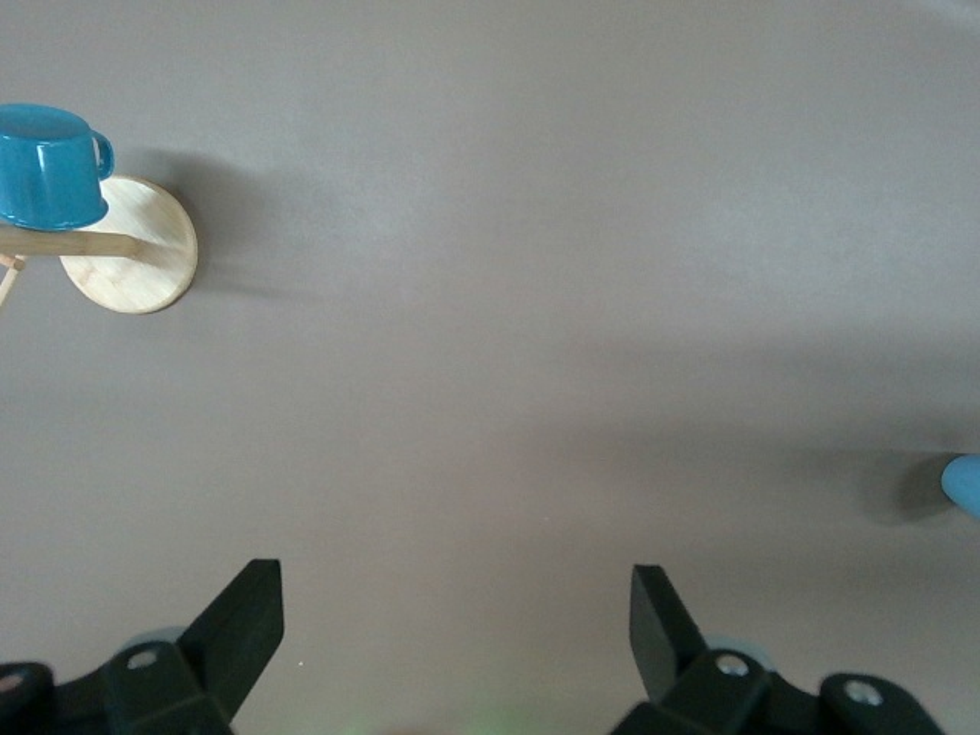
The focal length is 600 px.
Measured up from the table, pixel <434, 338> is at 0.0 centimetres.
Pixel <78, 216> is 12.5 centimetres above the table.
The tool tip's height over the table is 44.2 centimetres.
